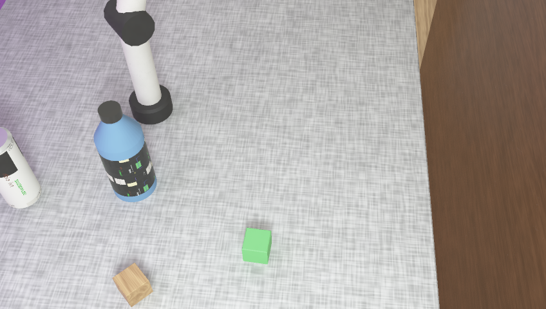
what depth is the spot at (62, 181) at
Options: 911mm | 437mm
911mm

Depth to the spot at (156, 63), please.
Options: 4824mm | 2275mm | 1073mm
1073mm

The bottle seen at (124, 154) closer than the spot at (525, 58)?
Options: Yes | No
Yes

